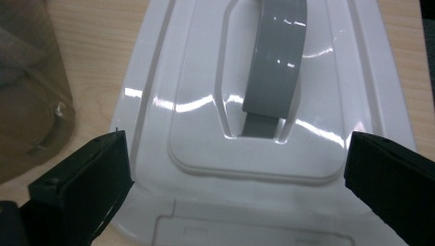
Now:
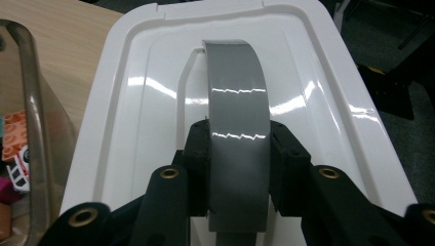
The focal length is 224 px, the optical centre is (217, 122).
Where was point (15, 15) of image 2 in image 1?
out of view
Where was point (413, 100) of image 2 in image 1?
out of view
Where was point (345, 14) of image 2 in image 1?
out of view
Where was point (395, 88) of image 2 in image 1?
out of view
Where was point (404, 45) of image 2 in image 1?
out of view
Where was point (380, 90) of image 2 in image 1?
out of view
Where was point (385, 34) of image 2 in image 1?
out of view
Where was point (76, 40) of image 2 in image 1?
out of view
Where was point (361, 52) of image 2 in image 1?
out of view
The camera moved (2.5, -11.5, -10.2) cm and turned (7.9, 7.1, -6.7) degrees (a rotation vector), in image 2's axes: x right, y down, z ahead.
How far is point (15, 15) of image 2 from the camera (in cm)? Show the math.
Same point in image 1: out of view, so can't triangulate
Estimated depth ≈ 40.0 cm
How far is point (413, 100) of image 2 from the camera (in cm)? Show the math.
Same point in image 1: out of view, so can't triangulate
Estimated depth ≈ 130.3 cm
